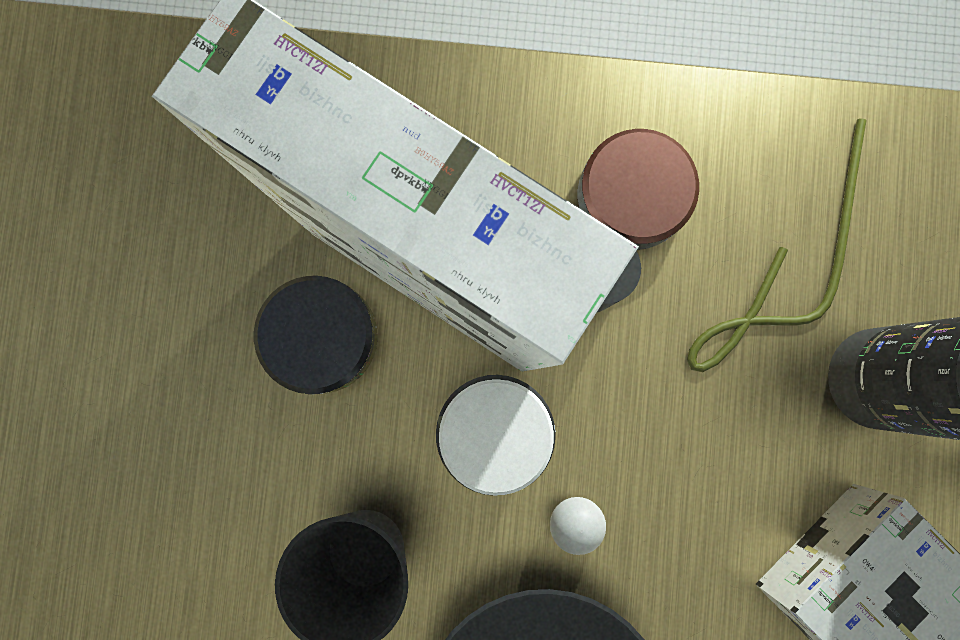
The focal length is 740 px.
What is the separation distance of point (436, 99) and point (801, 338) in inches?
13.11

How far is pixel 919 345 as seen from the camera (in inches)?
17.72

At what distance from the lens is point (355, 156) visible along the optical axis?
28.5 cm

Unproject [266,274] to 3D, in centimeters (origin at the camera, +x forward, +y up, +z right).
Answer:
(56.3, 3.5, -16.2)

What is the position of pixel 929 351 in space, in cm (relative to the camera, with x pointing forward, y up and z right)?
(43.6, -1.9, 26.5)

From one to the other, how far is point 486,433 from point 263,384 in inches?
8.32

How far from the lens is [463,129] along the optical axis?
572 mm

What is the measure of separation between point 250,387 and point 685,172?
35.8 cm

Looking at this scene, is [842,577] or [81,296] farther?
[81,296]

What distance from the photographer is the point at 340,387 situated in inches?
20.74

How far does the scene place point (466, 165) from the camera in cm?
28.4

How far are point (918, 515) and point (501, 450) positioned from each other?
28.3cm

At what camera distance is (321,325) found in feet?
1.72

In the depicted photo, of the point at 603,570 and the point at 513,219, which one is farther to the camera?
the point at 603,570

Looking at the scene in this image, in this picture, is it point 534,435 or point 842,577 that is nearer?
point 534,435

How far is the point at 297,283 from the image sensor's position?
0.53m

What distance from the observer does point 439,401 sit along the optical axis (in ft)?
1.82
